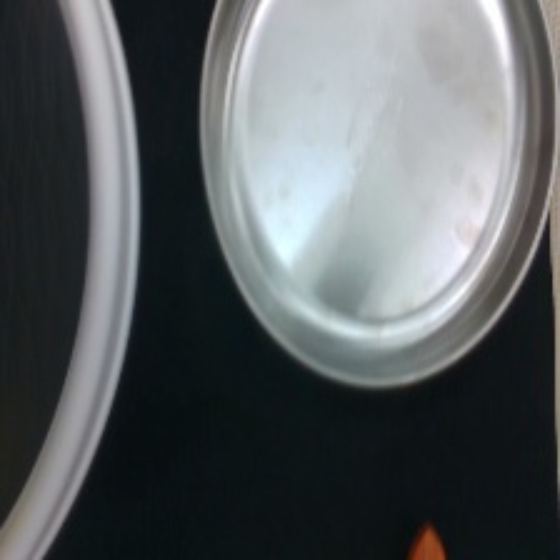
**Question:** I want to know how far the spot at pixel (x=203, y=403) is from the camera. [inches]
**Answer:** Estimated at 11.7 inches.

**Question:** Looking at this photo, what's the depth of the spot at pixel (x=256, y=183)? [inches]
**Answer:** That's 11.7 inches.

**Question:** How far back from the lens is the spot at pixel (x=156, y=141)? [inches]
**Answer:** Close to 11.7 inches.

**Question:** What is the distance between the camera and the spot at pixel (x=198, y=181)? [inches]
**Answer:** I'd estimate 11.7 inches.

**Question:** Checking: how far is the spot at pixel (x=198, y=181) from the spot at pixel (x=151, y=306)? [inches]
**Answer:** Just about 1.8 inches.

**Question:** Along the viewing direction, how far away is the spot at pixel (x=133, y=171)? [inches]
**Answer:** It's 11.3 inches away.

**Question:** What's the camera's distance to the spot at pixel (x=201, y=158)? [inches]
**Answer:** It's roughly 11.7 inches from the lens.

